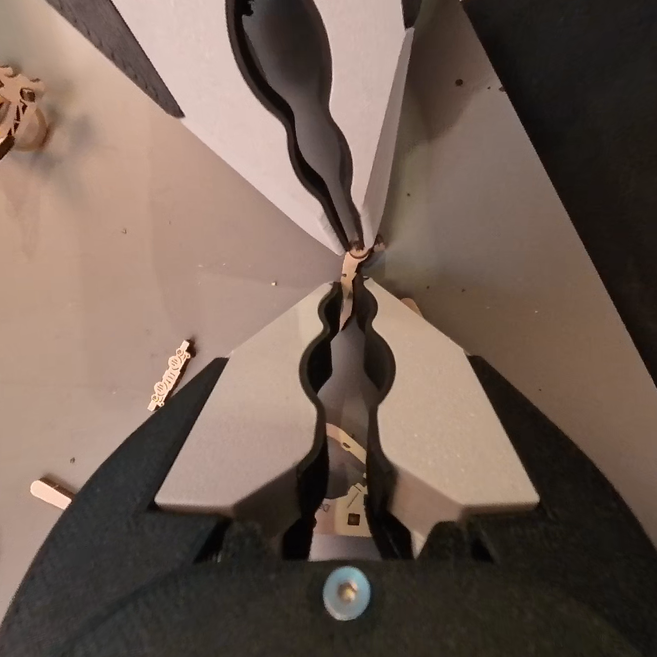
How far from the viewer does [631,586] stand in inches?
2.02

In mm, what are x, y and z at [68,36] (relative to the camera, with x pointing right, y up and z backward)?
(-116, 130, -179)

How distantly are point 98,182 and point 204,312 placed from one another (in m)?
0.07

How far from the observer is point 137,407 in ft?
0.56

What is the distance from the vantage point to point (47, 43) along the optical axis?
7.11 inches

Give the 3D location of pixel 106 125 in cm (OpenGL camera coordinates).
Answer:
(-9.7, 8.9, -17.5)

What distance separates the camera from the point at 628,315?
13.8 centimetres

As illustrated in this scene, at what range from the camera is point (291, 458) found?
0.234 ft

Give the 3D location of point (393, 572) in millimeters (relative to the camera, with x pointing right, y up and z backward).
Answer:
(9, -32, -51)

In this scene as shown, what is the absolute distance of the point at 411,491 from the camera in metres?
0.07

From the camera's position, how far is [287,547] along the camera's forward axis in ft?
0.50

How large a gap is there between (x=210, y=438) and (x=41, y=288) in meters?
0.15

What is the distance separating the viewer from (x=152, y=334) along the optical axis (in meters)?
0.17

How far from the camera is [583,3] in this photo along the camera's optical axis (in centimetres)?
14.8

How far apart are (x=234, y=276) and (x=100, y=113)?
0.314 feet

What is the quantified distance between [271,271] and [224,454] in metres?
0.10
